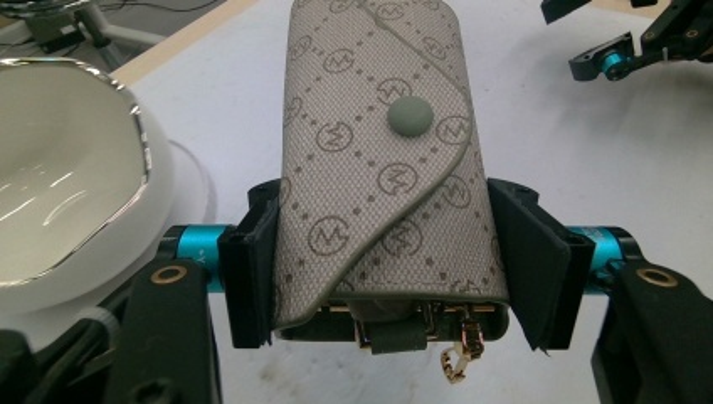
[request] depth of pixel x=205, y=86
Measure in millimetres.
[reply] 355 mm
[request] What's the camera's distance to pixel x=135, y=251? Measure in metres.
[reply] 0.199 m
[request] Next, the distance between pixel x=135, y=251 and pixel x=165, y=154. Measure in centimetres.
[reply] 5.6 cm
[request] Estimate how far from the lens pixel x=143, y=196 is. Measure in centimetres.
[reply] 18.5 cm
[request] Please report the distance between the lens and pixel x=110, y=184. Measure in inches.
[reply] 9.4 in
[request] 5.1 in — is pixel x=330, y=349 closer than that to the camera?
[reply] No
